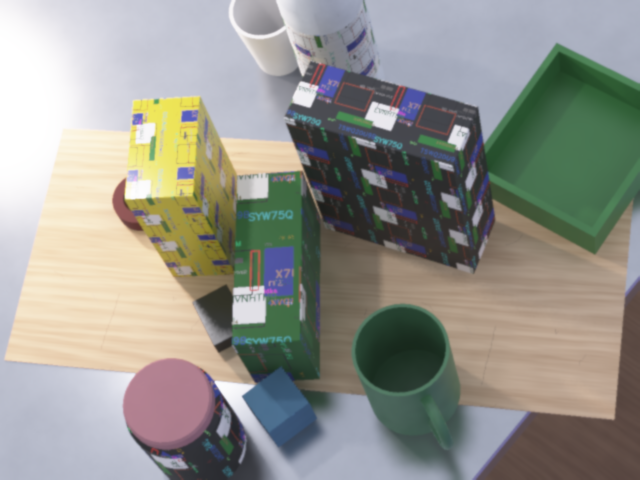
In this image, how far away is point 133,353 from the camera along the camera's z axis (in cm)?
144.5

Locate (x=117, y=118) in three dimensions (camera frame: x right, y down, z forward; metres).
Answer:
(-0.201, -0.121, 1.558)

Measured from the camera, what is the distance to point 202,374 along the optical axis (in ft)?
4.227

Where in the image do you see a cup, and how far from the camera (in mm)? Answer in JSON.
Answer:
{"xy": [260, 23], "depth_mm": 1538}

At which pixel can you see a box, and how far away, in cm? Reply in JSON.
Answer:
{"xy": [182, 186], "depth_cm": 131.9}

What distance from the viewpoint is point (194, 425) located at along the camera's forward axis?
127.0cm

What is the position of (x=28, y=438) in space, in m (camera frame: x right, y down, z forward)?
(-0.266, 0.181, 1.428)

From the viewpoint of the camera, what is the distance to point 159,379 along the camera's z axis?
4.240 feet

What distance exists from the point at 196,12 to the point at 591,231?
0.480m

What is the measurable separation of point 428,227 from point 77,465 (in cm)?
38.2

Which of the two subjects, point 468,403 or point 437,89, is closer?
point 468,403

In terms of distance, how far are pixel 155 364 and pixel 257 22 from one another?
40.2 cm

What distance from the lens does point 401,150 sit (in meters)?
1.245

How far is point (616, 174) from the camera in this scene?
1436 mm

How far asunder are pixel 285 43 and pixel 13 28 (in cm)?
31.8

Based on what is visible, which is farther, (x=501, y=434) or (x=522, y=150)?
(x=522, y=150)

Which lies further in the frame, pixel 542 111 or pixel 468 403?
pixel 542 111

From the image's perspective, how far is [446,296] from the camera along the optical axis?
1417mm

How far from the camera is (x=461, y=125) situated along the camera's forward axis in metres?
1.245
